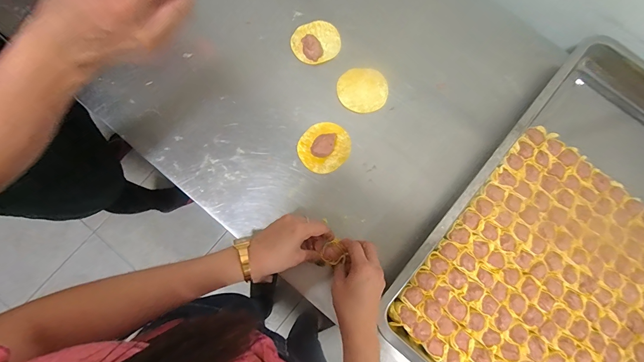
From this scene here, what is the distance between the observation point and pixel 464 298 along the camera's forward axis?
0.46m

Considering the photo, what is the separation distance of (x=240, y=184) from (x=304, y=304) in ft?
2.93

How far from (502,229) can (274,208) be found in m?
0.34

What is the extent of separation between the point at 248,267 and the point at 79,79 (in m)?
0.26

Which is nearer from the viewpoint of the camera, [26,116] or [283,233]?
[26,116]

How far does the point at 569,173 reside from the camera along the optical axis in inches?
19.30

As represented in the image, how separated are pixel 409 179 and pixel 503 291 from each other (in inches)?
8.10

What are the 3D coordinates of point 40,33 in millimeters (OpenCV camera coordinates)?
(-217, -113, 246)

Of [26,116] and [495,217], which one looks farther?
[495,217]

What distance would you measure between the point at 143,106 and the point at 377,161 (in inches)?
15.62

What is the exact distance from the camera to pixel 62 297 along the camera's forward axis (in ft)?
1.02

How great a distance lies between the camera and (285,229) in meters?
0.42

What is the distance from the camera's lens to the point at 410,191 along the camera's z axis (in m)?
0.51

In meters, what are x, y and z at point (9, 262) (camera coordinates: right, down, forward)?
(-1.191, 0.309, 1.218)

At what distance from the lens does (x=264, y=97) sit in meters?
0.53

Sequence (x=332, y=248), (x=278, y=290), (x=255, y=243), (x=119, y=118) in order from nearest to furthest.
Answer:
(x=255, y=243) → (x=332, y=248) → (x=119, y=118) → (x=278, y=290)

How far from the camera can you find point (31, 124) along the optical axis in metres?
0.29

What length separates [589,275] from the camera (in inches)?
18.11

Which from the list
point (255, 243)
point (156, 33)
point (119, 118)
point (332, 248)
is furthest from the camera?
point (119, 118)

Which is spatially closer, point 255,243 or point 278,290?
point 255,243

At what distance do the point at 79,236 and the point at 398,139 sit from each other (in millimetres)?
1304

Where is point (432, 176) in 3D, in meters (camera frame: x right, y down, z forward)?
(0.178, -0.007, 0.517)

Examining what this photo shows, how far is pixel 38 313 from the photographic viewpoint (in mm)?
292
